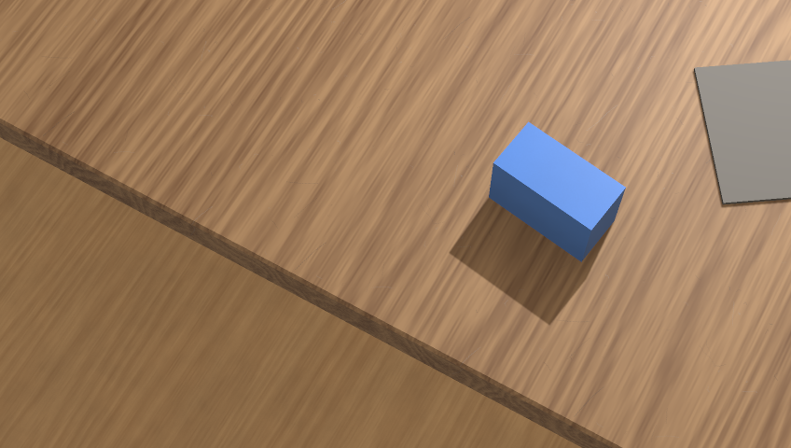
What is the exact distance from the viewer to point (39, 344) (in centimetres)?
137.1

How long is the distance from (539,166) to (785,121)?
0.164 metres

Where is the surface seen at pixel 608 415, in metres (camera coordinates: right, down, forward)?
(0.114, 0.102, 0.700)

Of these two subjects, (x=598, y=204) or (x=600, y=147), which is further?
(x=600, y=147)

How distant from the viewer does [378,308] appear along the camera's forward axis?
0.726 metres

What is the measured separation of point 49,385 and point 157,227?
0.204 m

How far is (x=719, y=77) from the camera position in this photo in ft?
2.573

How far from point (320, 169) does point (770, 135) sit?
26.4cm

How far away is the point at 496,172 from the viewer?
722mm

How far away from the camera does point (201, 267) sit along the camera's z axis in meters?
1.407

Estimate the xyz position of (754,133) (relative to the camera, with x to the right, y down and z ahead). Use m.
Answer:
(0.210, -0.053, 0.768)

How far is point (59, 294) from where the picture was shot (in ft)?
4.576

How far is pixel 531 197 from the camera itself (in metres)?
0.717

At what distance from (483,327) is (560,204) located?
3.14 inches

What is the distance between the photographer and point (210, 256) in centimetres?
141.2

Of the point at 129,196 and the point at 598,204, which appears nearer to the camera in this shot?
the point at 598,204

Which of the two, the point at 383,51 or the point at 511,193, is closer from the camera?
the point at 511,193
